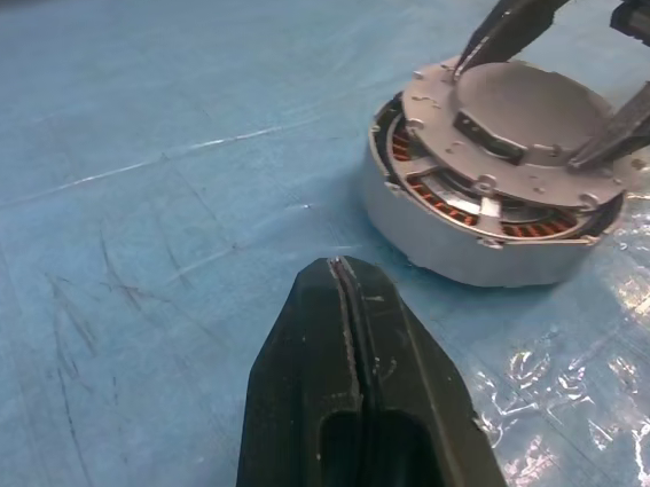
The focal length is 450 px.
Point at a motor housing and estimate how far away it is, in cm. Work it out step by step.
Position in the image: (455, 245)
Endpoints: (364, 169), (623, 178)
Span in pixels = √((623 − 364)² + (178 − 169)²) = 259 px
Actual span ≈ 9.2 cm
Depth = focal length × actual span / span in pixels = 450 × 9.2 / 259 = 16.0 cm
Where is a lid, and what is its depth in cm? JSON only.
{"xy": [513, 124], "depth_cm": 16.7}
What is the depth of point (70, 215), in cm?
19.2
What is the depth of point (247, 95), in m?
0.268
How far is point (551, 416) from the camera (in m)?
0.140
